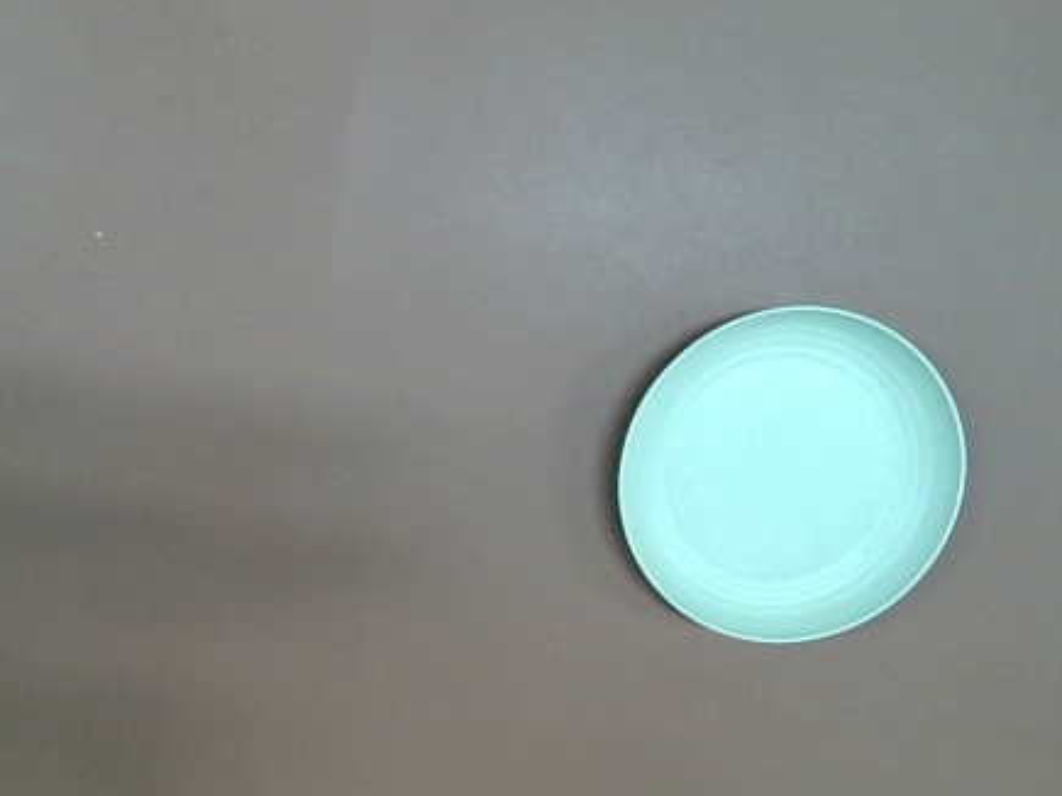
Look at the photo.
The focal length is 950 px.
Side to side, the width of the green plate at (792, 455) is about 8.9 inches.
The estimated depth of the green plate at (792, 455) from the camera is 24.7 inches.
